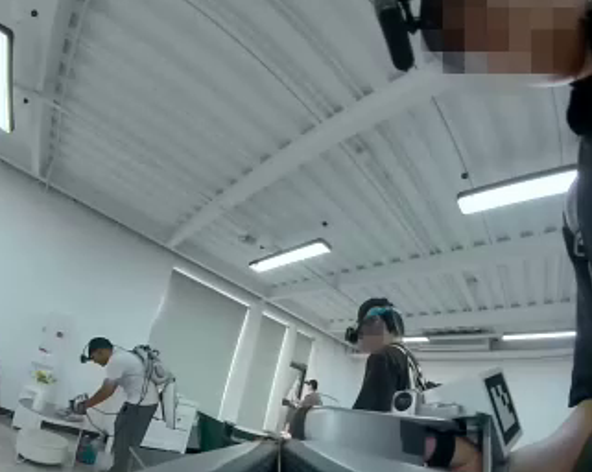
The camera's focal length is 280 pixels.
Q1. Point (463,329) is how far from the camera? A rough figure will do. Reply in plain English.
A1. Point (463,329) sits 448 cm from the camera.

Q2. Find the distance between point (441,106) and the camera. A rough figure will do. Reply in plain English.
A2. Along the camera's viewing axis, point (441,106) is 177 cm out.

Q3. Is the camera more than 300 cm away from point (161,294)? Yes or no?
A3. Yes.

Q4. Estimate how far from the lens point (487,135) is. A rough figure will do. Reply in plain English.
A4. The depth of point (487,135) is 182 cm.

Q5. Along the viewing direction, how far away is point (430,316)? A rough figure will do. Reply in plain English.
A5. Looking through the camera, point (430,316) is about 446 cm away.

Q6. What's the depth to point (343,271)? A rough figure will do. Reply in plain English.
A6. Relative to the camera, point (343,271) sits at a depth of 391 cm.

Q7. From where this photo was taken, how far away is point (290,166)? A rough figure will do. Reply in plain English.
A7. From where the picture was taken, point (290,166) is about 227 cm away.

Q8. Determine the distance from point (441,106) to point (343,271). A rough figure will do. Reply in plain English.
A8. Point (343,271) lies at a distance from point (441,106) of about 257 cm.

